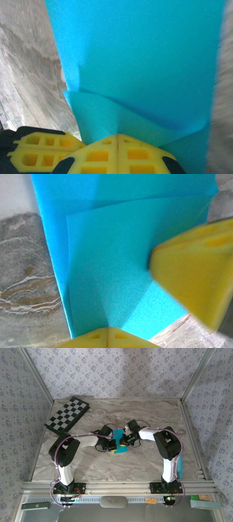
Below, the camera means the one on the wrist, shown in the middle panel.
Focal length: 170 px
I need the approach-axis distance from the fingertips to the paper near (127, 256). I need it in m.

0.005 m

